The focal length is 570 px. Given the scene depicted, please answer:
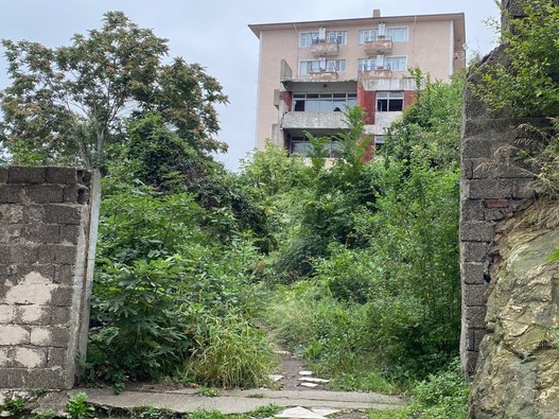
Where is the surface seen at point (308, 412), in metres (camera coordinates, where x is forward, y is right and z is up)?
(4.81, 0.25, -1.73)

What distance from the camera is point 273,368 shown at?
20.5ft

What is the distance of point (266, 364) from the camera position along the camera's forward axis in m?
6.00

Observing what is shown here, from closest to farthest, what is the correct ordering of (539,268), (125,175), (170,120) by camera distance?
(539,268), (125,175), (170,120)

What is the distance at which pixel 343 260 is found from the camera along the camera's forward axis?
9477 millimetres

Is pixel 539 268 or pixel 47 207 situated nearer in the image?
pixel 539 268

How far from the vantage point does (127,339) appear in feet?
18.7

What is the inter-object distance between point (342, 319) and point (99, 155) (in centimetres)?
1439

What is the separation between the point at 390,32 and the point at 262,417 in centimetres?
3179

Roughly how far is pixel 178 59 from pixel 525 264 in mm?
19003

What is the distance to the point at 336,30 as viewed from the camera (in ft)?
113

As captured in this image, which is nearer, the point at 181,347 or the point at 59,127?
the point at 181,347

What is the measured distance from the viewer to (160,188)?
12635 mm

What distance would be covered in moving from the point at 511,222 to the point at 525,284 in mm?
1349

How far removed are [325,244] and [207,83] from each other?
1218 cm

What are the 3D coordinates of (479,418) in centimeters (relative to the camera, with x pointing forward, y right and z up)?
(351, 127, -132)

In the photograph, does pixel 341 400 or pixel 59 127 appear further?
pixel 59 127

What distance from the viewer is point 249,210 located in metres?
13.6

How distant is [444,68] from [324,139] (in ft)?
66.4

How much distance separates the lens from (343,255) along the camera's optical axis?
9.94 meters

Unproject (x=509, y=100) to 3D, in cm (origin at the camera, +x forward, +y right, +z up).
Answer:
(484, 201, 96)

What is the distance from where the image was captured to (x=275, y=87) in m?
34.4

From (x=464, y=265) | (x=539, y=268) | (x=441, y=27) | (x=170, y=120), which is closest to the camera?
(x=539, y=268)
